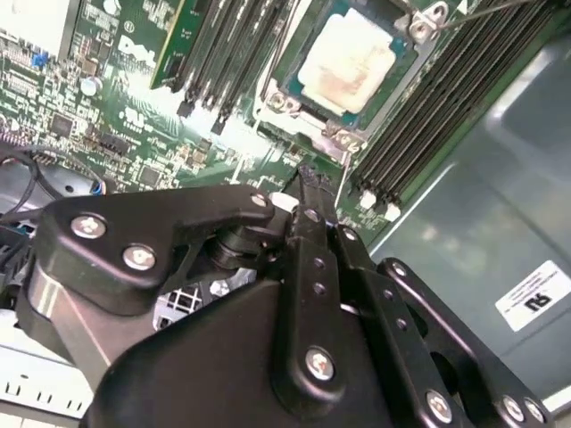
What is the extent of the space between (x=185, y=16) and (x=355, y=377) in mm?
162

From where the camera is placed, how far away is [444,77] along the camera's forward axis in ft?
0.659

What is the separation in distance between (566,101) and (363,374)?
0.181 meters

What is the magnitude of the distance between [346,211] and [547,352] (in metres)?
0.144

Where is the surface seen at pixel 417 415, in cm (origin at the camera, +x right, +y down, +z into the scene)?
(2.4, 3.6, 6.2)

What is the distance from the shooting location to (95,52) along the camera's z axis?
0.190 meters

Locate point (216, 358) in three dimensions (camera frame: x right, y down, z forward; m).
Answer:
(-0.012, 0.025, 0.061)

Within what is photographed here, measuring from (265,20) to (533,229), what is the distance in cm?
16.5

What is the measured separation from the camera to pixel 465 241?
0.190 m

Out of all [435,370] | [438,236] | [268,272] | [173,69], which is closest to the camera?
[435,370]

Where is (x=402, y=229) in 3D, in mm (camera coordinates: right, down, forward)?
(82, 12, 244)

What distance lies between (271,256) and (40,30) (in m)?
0.173

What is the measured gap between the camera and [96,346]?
2.40 inches

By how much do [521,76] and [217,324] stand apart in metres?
0.225

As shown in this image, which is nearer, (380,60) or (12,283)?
(380,60)

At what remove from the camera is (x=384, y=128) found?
21.7 centimetres

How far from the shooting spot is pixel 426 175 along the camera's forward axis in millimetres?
234

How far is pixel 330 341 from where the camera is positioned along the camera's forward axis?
0.224 feet

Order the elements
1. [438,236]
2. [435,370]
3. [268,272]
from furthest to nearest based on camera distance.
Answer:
[438,236]
[268,272]
[435,370]

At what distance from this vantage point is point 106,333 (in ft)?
0.208

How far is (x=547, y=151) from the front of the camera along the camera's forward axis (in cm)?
16.9

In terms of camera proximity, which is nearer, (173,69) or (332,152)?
(173,69)

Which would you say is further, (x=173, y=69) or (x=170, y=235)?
(x=173, y=69)
